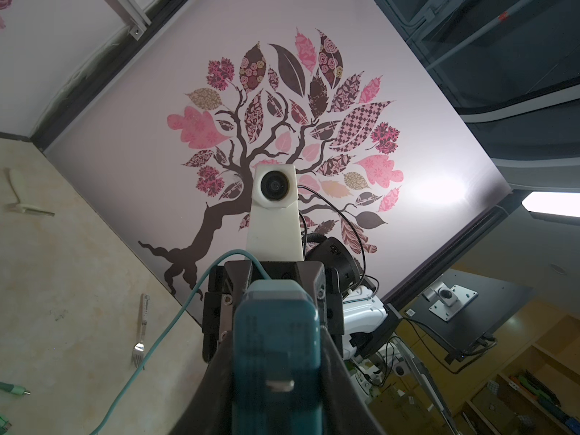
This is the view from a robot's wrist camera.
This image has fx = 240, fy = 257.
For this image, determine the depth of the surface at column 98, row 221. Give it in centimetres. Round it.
around 60 cm
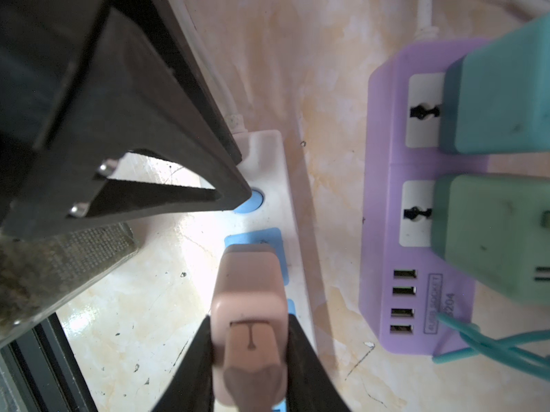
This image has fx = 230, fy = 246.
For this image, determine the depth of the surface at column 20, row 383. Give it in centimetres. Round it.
around 18 cm
